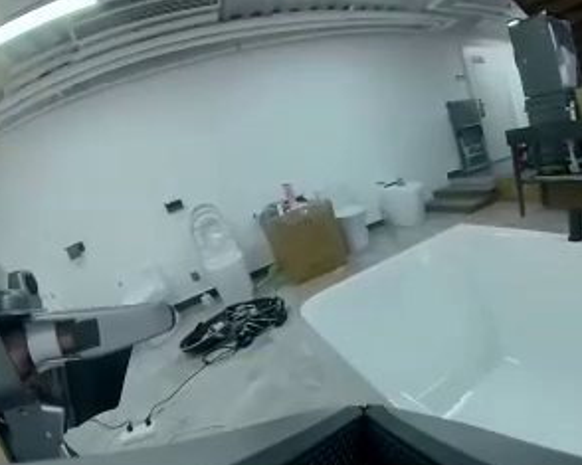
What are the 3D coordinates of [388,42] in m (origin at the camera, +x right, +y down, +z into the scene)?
(1.168, -2.559, 3.548)

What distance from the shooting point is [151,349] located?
8.189ft

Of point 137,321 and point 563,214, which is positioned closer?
point 137,321

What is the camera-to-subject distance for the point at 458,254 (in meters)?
0.971

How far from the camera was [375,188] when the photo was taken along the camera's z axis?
366.0 centimetres

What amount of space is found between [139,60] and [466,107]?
400.7 centimetres

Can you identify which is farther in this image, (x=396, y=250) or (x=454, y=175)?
(x=454, y=175)

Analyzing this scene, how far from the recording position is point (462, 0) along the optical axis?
9.579ft

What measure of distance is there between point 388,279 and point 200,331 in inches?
67.08

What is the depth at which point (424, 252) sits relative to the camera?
964mm

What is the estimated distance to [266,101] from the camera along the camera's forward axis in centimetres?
327.7

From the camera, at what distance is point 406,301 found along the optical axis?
913mm

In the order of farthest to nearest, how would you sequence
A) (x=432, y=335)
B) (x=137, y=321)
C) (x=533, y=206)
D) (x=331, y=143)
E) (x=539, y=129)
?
(x=331, y=143)
(x=533, y=206)
(x=539, y=129)
(x=432, y=335)
(x=137, y=321)

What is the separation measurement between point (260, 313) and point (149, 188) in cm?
185.4

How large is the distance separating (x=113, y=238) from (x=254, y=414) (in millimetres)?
2526

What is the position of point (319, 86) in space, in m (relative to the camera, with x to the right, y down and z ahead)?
(0.279, -1.715, 3.396)

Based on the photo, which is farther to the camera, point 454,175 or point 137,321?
point 454,175

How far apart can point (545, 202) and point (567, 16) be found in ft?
8.017

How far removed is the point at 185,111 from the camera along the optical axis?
10.179 feet

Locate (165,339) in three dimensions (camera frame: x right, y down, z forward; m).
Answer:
(-1.139, 0.910, 2.576)

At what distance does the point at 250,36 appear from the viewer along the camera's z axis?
3009 millimetres

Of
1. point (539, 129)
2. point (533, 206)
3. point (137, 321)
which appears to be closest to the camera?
point (137, 321)

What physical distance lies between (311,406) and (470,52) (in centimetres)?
524.2
